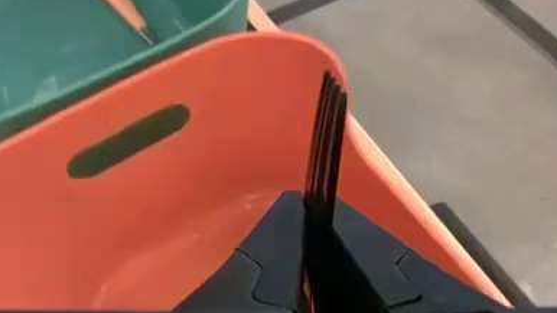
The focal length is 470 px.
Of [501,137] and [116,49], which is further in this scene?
[501,137]

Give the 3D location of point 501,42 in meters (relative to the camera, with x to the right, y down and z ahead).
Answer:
(0.704, -0.361, 1.471)

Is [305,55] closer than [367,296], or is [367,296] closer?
[367,296]

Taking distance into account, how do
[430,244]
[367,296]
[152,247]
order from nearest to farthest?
[367,296]
[430,244]
[152,247]

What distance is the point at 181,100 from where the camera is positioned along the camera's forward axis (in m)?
0.22

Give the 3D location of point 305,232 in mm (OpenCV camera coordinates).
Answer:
(5, 14, 85)

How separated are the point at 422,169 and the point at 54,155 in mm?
1159

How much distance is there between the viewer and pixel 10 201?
194 mm

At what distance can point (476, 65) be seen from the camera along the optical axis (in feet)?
4.68

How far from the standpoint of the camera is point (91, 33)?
14.67 inches

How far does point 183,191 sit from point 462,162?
1.14m

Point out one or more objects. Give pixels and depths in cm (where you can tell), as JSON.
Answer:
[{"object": "dark fork", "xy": [325, 130]}, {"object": "orange-handled fork", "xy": [117, 0], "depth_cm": 38.1}, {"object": "orange bin", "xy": [31, 241], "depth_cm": 21.0}]

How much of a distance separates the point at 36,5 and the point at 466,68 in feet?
4.27

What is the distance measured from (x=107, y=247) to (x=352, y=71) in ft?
4.16

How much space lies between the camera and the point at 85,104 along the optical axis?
192mm

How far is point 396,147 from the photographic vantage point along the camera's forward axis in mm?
1291

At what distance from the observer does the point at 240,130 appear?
0.24 metres

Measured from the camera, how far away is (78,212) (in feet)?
0.74
